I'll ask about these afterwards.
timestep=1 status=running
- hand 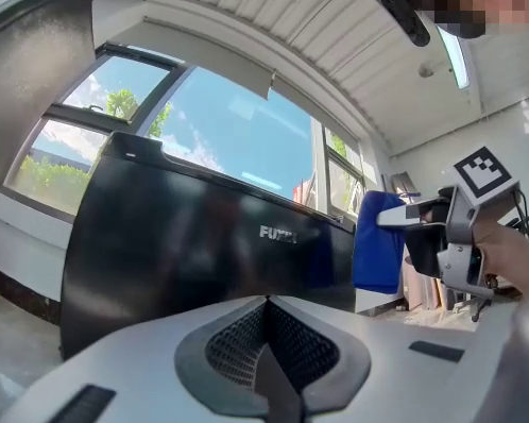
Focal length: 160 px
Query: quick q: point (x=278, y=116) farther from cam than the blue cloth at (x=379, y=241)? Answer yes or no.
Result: Yes.
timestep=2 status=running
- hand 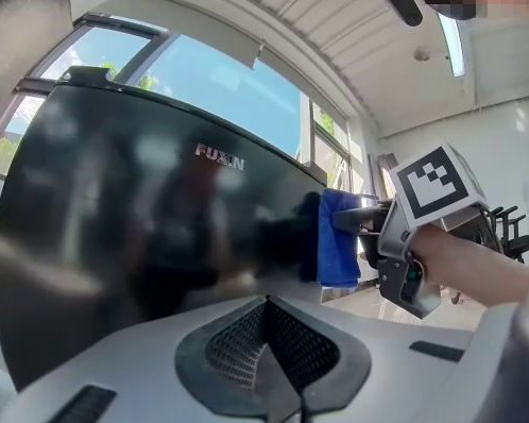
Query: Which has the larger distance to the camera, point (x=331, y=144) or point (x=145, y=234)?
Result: point (x=331, y=144)
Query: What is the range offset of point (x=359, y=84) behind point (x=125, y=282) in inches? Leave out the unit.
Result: 74.6
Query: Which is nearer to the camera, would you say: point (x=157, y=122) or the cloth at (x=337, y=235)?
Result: point (x=157, y=122)
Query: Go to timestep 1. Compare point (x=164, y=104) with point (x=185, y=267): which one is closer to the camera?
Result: point (x=185, y=267)
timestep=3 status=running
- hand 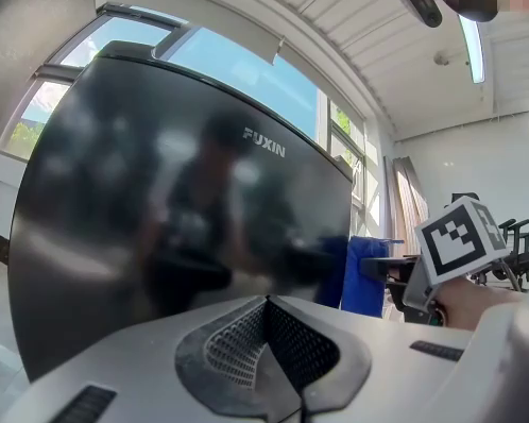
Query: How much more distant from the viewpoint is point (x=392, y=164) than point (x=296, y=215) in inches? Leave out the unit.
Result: 68.0
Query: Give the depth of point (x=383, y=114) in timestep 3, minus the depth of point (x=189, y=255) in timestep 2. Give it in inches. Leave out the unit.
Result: 79.7
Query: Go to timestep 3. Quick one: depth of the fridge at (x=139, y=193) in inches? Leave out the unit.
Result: 4.1
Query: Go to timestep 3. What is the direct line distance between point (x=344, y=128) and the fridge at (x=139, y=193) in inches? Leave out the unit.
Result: 103.4
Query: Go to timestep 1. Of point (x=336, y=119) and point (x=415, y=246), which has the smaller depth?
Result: point (x=415, y=246)
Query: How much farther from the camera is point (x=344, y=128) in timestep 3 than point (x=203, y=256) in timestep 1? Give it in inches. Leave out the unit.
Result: 75.6
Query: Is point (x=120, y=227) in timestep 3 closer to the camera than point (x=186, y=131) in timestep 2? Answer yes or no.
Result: Yes.
